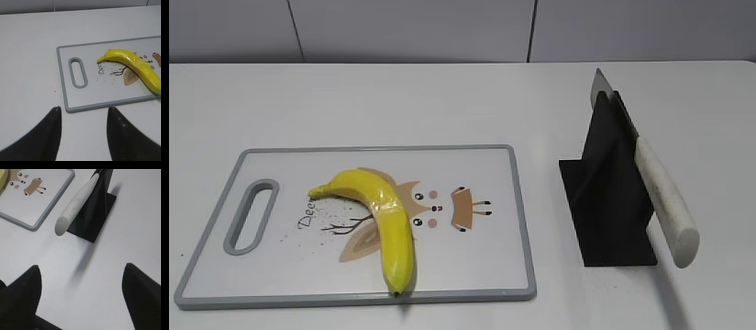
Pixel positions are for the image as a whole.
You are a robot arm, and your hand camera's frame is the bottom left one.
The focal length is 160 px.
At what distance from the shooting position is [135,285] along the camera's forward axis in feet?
0.328

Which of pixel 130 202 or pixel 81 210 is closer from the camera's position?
pixel 81 210

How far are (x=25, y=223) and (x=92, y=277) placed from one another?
19.7 cm

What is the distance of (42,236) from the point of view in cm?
38.0

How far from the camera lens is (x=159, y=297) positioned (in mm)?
77

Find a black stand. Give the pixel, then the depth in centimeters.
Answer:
[96,219], 39.8 centimeters

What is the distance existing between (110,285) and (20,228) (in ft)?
0.783

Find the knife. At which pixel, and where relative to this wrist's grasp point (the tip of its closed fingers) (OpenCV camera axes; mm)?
[75, 204], offset (-9, -87, 118)

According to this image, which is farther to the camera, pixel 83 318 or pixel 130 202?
pixel 130 202

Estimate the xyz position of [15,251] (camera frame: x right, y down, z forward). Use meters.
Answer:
(-0.139, 0.005, 0.361)

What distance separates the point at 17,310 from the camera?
8.3cm

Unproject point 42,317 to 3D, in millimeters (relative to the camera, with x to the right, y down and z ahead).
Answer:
(-69, 124, 310)

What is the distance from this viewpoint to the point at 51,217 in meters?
0.403

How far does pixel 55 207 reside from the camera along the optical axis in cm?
41.6

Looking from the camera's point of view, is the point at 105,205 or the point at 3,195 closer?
the point at 105,205

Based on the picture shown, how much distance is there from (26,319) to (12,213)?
0.351 m

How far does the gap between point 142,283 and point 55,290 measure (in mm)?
262

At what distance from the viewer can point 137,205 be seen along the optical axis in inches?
16.90

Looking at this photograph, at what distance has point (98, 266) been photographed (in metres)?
0.355
